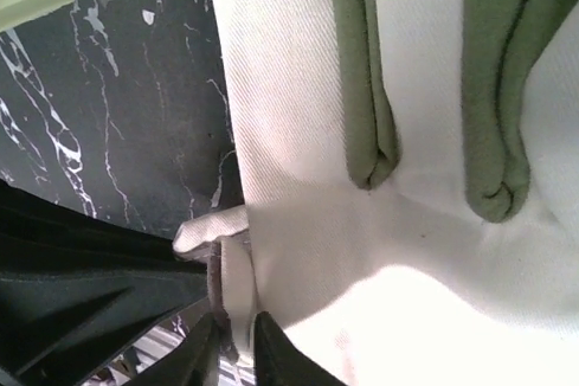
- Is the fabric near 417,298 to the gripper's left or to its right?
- right
